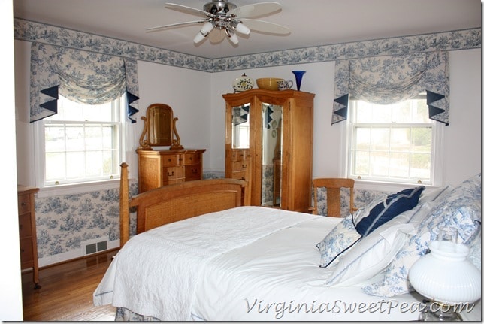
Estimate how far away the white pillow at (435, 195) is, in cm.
225.6
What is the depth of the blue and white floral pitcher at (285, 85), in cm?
462.9
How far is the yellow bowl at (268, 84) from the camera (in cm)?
470.3
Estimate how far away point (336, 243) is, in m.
2.045
